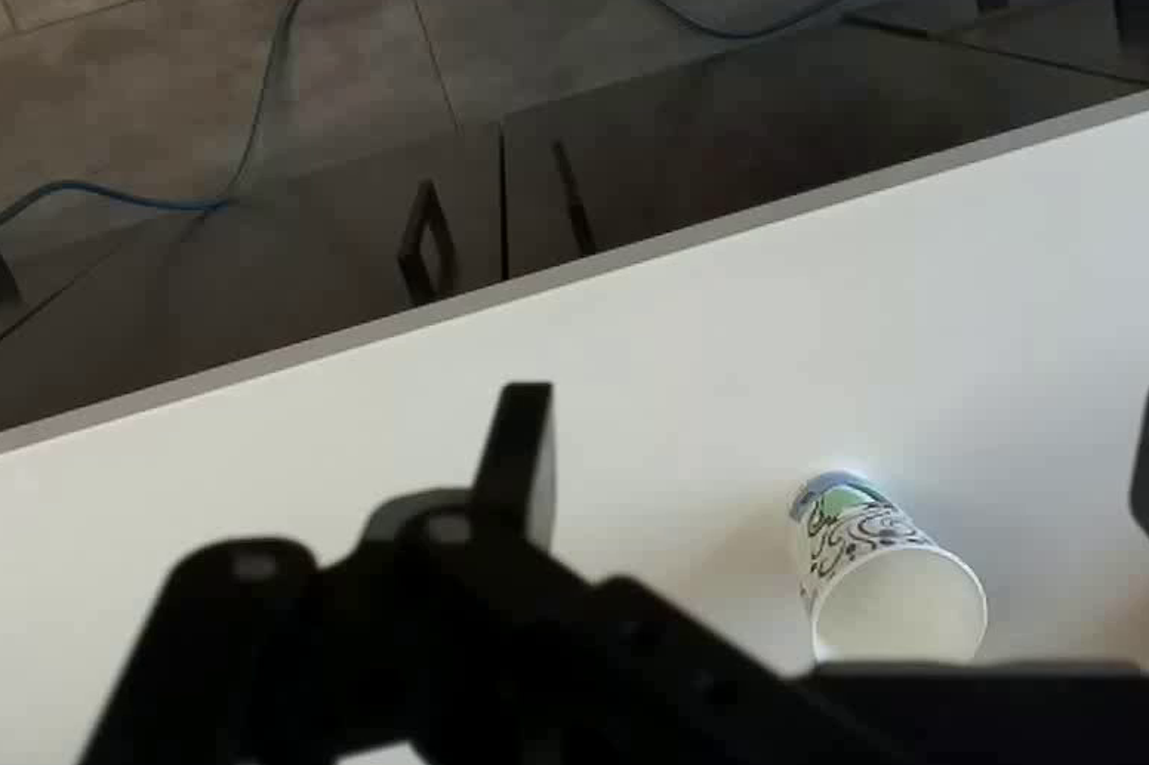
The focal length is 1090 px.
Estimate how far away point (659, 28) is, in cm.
165.8
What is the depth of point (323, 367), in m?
0.571
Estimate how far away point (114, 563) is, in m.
0.593
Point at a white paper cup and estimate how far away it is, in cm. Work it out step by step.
Pixel: (890, 592)
Edges: (794, 567), (969, 567)
Span in pixels = 969 − 794 = 175 px
True span ≈ 8.7 cm
Distance from the camera = focal length × true span / span in pixels = 1090 × 8.7 / 175 = 54.2 cm
